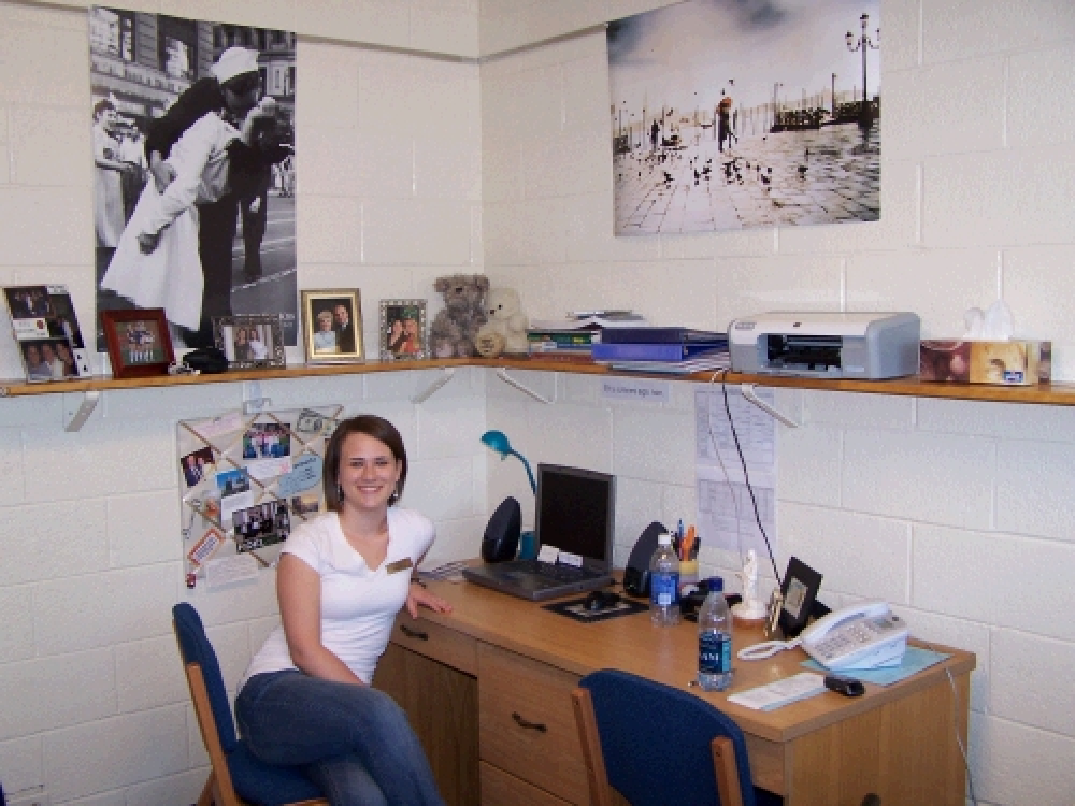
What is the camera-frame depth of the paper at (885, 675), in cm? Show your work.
Opposite edges: (812, 670), (945, 653)
Real span across the view: about 28.3 cm
Span in the image = sqrt((945 - 812)^2 + (670 - 653)^2) = 134 px
Focal length: about 1180 px
Depth = focal length * real span / span in the image = 1180 * 28.3 / 134 = 249.2 cm
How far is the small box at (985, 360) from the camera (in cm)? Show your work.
Opposite edges: (919, 362), (1051, 362)
Real span across the view: about 25.9 cm
Span in the image = 1051 - 919 = 132 px
Depth = focal length * real span / span in the image = 1180 * 25.9 / 132 = 231.5 cm
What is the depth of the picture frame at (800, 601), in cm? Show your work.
Opposite edges: (806, 564), (786, 637)
Real span across the view: about 17.5 cm
Span in the image = sqrt((806 - 786)^2 + (637 - 564)^2) = 76 px
Depth = focal length * real span / span in the image = 1180 * 17.5 / 76 = 271.7 cm
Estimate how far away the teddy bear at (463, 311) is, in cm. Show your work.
Opposite edges: (462, 274), (456, 357)
Real span across the view: about 26.2 cm
Span in the image = sqrt((462 - 456)^2 + (357 - 274)^2) = 83 px
Depth = focal length * real span / span in the image = 1180 * 26.2 / 83 = 372.5 cm
